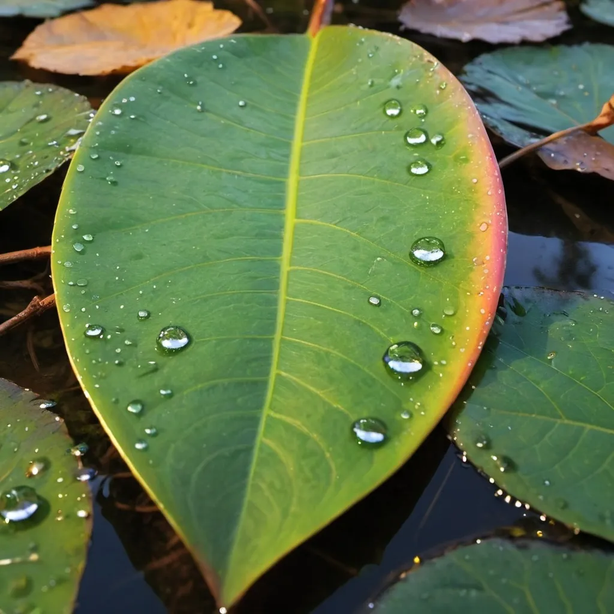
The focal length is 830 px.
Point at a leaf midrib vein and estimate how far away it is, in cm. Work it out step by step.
Position in the image: (282, 274)
Endpoints: (231, 565), (315, 38)
Span in pixels = sqrt((315 - 231)^2 + (565 - 38)^2) = 534 px
True span ≈ 8.3 cm
Depth = focal length * true span / span in pixels = 830 * 8.3 / 534 = 12.9 cm
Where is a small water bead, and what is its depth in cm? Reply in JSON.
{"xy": [403, 361], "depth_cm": 10.9}
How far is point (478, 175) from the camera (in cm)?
12.6
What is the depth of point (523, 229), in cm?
14.9
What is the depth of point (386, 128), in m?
0.138
